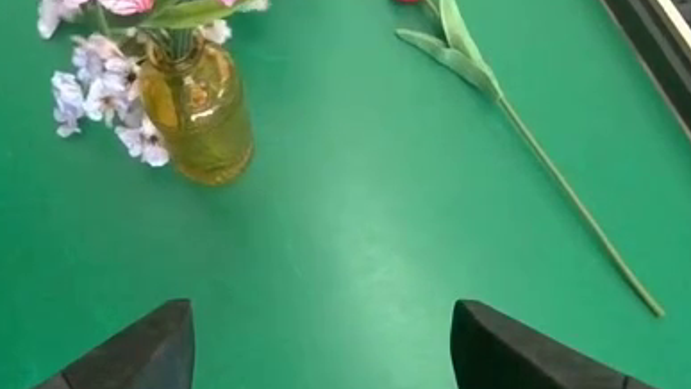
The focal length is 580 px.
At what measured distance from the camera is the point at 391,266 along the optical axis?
404 mm

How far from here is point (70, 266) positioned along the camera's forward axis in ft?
1.288

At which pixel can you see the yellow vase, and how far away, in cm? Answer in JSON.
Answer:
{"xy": [197, 109], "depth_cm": 34.2}

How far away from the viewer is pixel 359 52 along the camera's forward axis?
0.470m

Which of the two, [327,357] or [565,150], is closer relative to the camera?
[327,357]

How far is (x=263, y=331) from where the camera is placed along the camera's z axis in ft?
1.254

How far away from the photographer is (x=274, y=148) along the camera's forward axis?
435 mm

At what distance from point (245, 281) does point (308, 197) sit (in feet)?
0.250

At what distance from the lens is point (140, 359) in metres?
0.074

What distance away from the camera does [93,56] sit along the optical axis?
42.9 centimetres

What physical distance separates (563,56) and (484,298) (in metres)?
0.205

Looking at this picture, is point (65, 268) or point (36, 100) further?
point (36, 100)

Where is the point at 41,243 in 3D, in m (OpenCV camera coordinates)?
(-0.223, 0.036, 0.398)

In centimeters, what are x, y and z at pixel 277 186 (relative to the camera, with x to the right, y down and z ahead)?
(-5.1, -0.5, 42.3)

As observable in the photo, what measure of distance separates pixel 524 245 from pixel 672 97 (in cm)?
16.5

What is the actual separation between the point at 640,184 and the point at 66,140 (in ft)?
1.393

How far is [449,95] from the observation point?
45.8cm
